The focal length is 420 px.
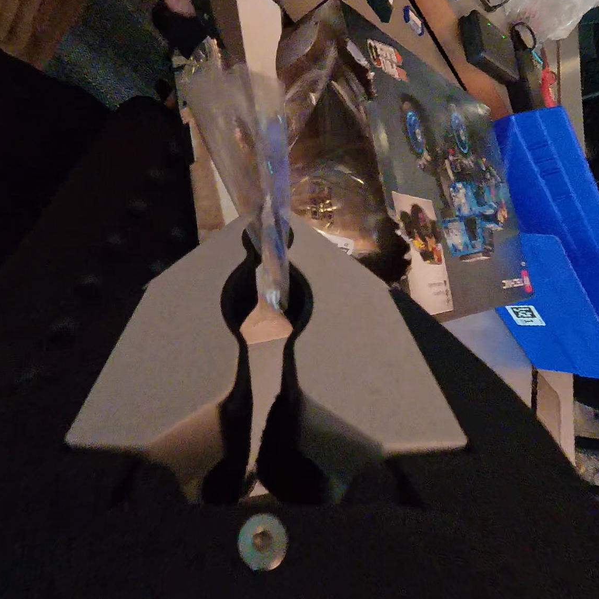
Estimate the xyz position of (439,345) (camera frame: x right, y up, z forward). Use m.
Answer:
(0.027, -0.008, 0.085)

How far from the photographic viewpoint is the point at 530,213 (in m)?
0.64

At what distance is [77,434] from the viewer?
0.215 feet

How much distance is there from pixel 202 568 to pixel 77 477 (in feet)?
0.08

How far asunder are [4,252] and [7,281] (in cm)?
11.5

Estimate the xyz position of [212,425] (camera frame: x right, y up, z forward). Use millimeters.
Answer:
(-14, -20, 71)

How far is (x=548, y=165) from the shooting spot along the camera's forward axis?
1.873 ft

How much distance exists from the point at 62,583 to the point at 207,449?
0.091 ft

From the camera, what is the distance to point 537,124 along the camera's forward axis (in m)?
0.53

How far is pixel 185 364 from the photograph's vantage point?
0.08 meters

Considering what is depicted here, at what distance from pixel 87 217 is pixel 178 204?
0.05m

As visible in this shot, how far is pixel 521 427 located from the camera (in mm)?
72

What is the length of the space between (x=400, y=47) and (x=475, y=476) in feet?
0.97

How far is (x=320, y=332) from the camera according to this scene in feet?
0.28

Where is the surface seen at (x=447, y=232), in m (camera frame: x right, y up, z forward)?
(0.098, 0.047, 0.289)

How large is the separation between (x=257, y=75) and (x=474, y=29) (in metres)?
0.50

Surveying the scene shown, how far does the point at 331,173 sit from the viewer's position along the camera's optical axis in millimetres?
216

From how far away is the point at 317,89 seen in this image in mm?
210
